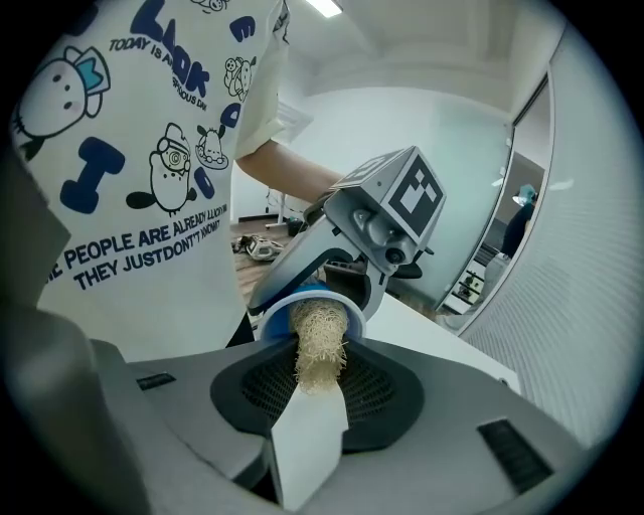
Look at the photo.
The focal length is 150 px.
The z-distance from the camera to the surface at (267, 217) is 278.1cm.
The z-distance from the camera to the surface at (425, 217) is 11.6cm.
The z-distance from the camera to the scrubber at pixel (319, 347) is 8.5cm.
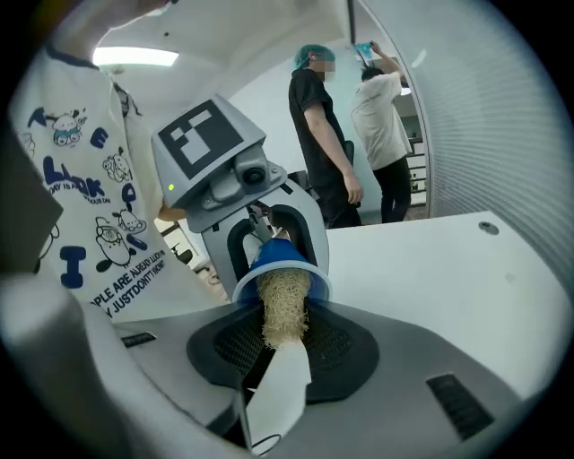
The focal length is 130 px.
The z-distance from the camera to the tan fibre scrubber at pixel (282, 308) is 8.8cm.
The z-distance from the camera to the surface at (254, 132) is 9.2cm.
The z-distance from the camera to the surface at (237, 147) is 8.9cm.
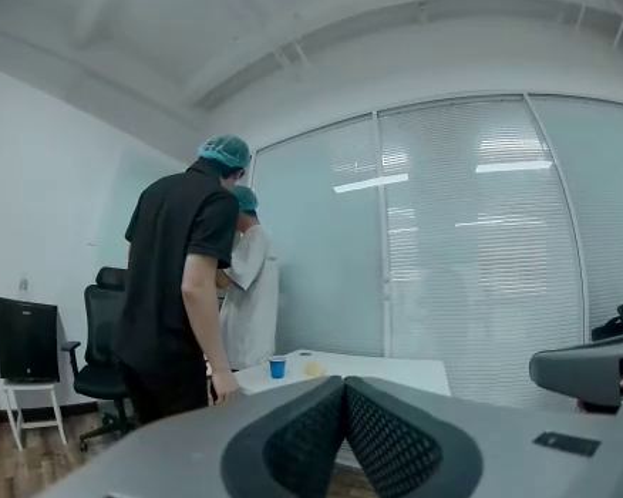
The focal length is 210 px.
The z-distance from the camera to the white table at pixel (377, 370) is 78.0cm.
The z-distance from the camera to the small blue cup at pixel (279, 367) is 73.5cm.
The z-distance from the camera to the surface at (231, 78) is 220.1cm.
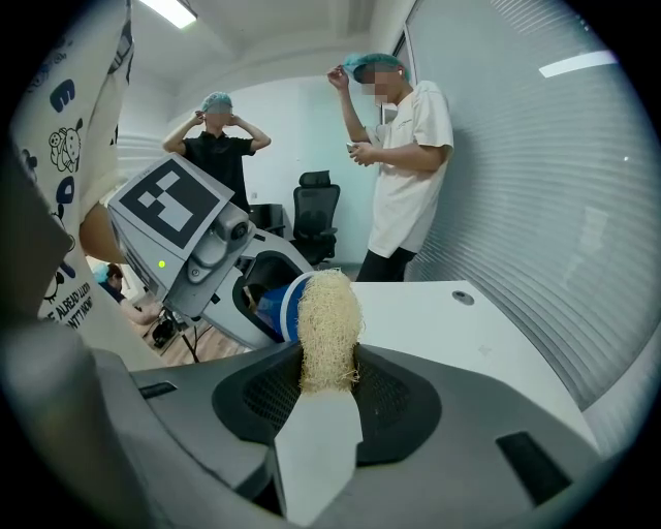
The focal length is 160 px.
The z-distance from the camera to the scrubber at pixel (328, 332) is 9.6cm.
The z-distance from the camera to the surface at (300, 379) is 9.4cm.
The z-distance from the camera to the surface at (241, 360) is 6.6cm.
